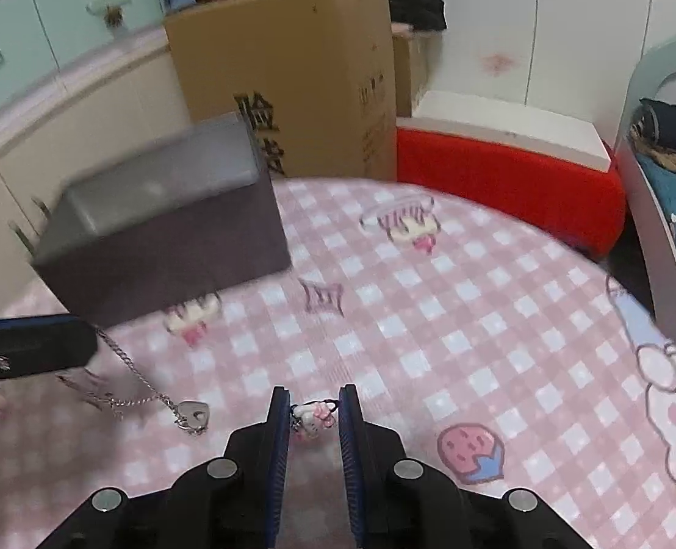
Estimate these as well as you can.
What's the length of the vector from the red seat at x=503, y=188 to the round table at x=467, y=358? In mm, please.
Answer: 1045 mm
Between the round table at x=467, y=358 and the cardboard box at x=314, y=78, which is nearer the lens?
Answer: The round table
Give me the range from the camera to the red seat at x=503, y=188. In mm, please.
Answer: 1064 mm
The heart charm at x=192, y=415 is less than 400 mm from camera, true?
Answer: Yes
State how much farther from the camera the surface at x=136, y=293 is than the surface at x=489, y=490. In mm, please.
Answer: 66 mm
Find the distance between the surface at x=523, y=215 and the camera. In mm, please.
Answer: 1101 mm
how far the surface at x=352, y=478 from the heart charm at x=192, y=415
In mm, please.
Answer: 113 mm
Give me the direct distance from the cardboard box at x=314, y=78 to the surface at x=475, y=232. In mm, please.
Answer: 594 mm
